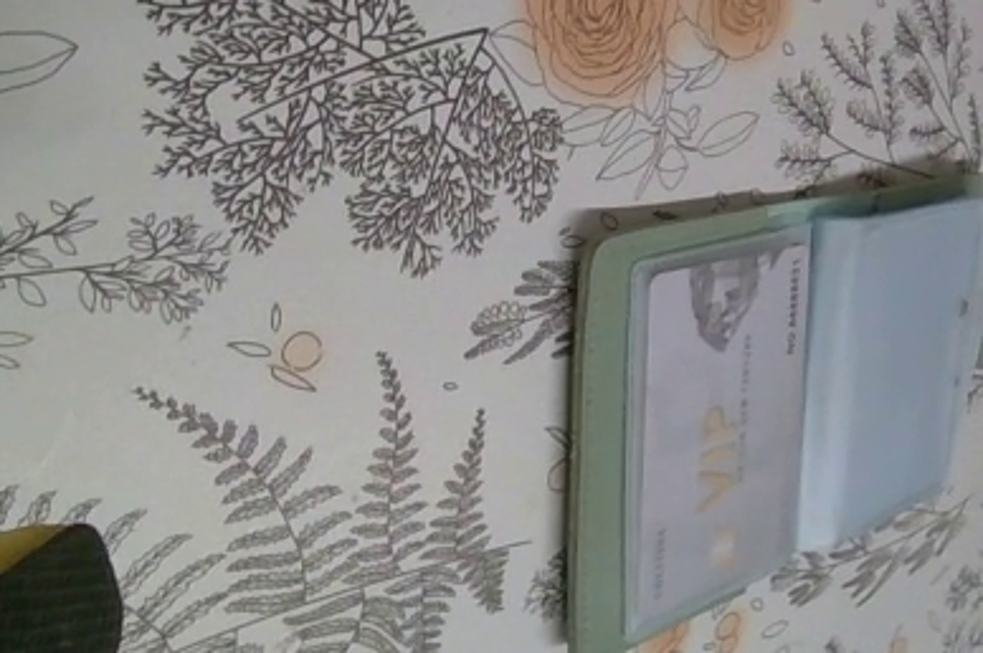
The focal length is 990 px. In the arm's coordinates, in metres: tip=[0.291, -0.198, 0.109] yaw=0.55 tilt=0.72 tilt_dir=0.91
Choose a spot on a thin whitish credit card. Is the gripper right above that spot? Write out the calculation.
Thin whitish credit card: at (723, 398)
Where the gripper would land: (227, 325)
Gap right in the picture ≈ 0.112 m
Gap up in the picture ≈ -0.042 m
Picture right, in the arm's axes = (cos(yaw), sin(yaw)) = (cos(0.55), sin(0.55)) = (0.853, 0.523)
Picture up, in the arm's axes = (-sin(yaw), cos(yaw)) = (-0.523, 0.853)
Move = gap right · picture right + gap up · picture up = 0.112 · (0.853, 0.523) + (-0.042) · (-0.523, 0.853) = (0.118, 0.023) m
Goal = tip + move = (0.291, -0.198) + (0.118, 0.023) = (0.409, -0.175) m
Distance to move = √(0.118² + 0.023²) = 0.120 m
Lined up (within 0.02 m)? 0.120 ≥ 0.02, so no
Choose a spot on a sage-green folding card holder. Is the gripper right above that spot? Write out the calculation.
Sage-green folding card holder: at (604, 332)
Where the gripper would land: (227, 325)
Gap right in the picture ≈ 0.076 m
Gap up in the picture ≈ -0.017 m
Picture right, in the arm's axes = (cos(yaw), sin(yaw)) = (cos(0.55), sin(0.55)) = (0.853, 0.523)
Picture up, in the arm's axes = (-sin(yaw), cos(yaw)) = (-0.523, 0.853)
Move = gap right · picture right + gap up · picture up = 0.076 · (0.853, 0.523) + (-0.017) · (-0.523, 0.853) = (0.074, 0.025) m
Goal = tip + move = (0.291, -0.198) + (0.074, 0.025) = (0.365, -0.173) m
Distance to move = √(0.074² + 0.025²) = 0.078 m
Lined up (within 0.02 m)? 0.078 ≥ 0.02, so no
